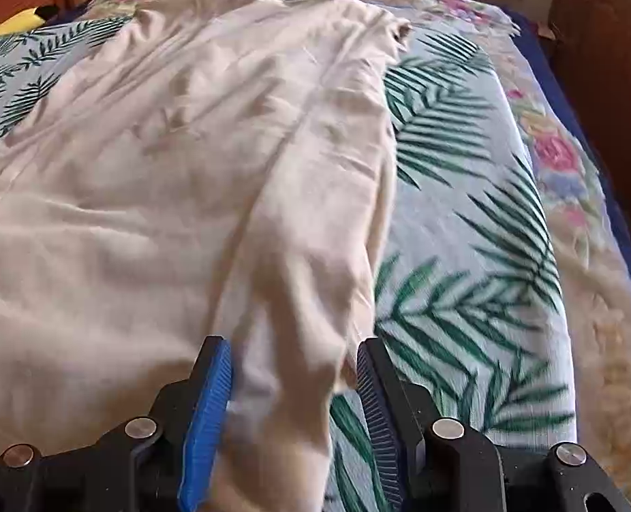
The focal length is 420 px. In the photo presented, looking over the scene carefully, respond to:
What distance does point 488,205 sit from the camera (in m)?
0.21

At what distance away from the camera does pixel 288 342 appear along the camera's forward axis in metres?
0.13

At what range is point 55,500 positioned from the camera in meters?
0.06

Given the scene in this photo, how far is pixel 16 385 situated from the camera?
11.6 cm

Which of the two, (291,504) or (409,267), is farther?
(409,267)

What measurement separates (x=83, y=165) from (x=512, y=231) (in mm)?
227

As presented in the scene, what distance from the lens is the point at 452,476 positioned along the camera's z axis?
2.73 inches

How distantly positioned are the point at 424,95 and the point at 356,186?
0.438ft

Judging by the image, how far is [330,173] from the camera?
0.613ft

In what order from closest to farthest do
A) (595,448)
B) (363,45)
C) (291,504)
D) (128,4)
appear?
(291,504), (363,45), (595,448), (128,4)

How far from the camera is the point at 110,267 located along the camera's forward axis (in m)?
0.15

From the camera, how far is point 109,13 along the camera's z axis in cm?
103.1

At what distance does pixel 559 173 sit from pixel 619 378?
0.37m

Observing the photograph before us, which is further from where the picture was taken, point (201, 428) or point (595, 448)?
point (595, 448)

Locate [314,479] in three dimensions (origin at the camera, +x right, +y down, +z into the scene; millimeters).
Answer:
(0, 65, 110)

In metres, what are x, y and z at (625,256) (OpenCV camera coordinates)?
(0.493, 0.004, 0.538)

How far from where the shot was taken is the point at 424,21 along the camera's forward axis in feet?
3.40

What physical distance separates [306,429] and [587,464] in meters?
0.08

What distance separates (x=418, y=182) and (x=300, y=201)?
0.260 feet

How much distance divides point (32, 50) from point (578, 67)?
1.87 metres

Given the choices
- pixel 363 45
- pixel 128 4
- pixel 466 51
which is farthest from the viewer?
pixel 128 4

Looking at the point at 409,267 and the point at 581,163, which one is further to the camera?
the point at 581,163

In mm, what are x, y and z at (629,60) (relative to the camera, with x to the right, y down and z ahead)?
(1097, -659, 1036)
